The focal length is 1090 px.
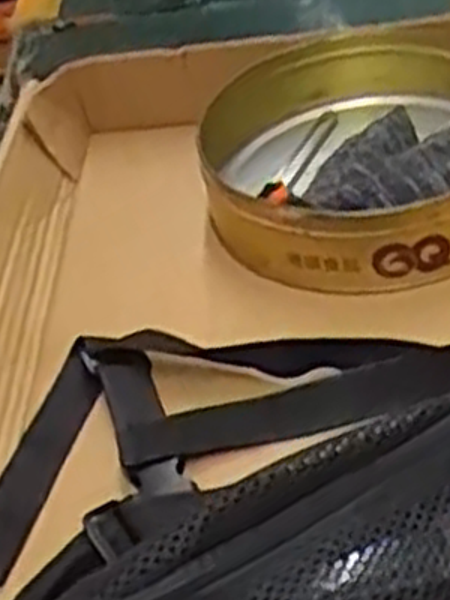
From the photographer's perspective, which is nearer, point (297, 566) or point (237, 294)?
point (297, 566)

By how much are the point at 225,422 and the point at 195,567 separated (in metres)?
0.136

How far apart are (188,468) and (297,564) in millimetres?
121

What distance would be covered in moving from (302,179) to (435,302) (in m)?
0.130

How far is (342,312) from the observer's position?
0.557 metres

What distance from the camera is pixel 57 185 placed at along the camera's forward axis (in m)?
0.666

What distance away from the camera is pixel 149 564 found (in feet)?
1.192

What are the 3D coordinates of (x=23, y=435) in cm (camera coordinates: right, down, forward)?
(-9.4, 6.4, 51.2)

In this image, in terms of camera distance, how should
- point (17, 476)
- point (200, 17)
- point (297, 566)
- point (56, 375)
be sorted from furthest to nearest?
point (200, 17), point (56, 375), point (17, 476), point (297, 566)

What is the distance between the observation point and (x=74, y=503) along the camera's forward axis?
1.572ft

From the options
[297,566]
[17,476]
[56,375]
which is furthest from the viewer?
[56,375]

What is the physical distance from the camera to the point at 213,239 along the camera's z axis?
0.616 meters

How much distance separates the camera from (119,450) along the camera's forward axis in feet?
1.596

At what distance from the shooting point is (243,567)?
367 mm

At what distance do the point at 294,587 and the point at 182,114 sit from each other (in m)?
0.410

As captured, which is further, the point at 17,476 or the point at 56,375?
the point at 56,375

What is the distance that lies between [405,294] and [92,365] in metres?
0.162

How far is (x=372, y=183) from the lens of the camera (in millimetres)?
576

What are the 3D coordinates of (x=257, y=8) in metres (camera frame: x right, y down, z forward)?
(0.026, -0.229, 0.861)

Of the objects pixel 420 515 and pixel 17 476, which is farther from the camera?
pixel 17 476

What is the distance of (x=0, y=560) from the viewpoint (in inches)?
17.97

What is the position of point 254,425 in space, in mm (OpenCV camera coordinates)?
(13, 57, 491)

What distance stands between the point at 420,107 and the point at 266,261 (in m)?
0.158
